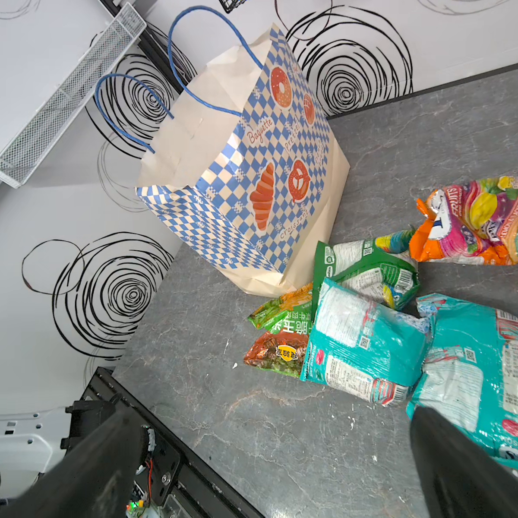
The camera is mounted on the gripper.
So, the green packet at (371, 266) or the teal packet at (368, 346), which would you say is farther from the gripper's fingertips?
The green packet.
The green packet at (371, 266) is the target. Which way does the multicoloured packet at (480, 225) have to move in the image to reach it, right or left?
Left.
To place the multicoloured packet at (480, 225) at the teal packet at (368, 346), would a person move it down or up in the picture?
Down.
